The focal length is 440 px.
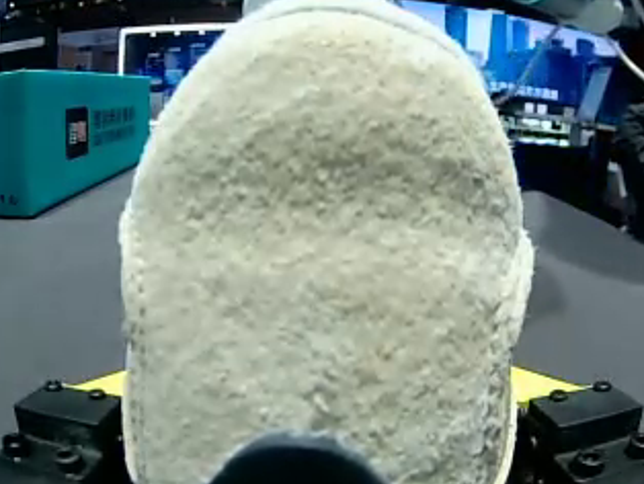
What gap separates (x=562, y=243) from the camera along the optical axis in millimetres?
351

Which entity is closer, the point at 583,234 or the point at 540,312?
the point at 540,312

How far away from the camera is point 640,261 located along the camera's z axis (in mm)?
302

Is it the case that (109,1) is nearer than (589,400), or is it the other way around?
(589,400)

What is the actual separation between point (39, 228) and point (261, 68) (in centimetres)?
36.4

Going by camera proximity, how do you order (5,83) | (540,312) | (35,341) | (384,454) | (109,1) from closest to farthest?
(384,454), (35,341), (540,312), (5,83), (109,1)

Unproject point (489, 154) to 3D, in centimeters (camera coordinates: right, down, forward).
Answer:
(2.4, -1.2, 5.9)

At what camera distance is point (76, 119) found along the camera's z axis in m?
0.418

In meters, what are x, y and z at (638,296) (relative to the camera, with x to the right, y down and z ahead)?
(0.216, 0.042, 0.239)

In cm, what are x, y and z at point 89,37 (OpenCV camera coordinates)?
(-322.1, -268.7, 481.6)

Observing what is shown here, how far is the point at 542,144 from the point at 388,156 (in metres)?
2.801

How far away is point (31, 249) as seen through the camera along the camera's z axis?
0.281 metres

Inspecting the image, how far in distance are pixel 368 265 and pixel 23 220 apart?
40.7 centimetres

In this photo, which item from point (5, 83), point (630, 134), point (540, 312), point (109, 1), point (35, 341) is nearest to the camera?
point (35, 341)

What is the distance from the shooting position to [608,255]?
1.041 ft

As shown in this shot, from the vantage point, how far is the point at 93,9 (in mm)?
4647

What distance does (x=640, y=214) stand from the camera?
1.292 m

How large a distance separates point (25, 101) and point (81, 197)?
0.461 ft

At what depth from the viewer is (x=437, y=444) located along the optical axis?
54 mm

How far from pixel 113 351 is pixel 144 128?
54.7cm

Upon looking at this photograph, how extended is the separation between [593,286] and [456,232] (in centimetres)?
26.7

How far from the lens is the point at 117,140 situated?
1.768 ft

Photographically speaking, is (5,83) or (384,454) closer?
(384,454)
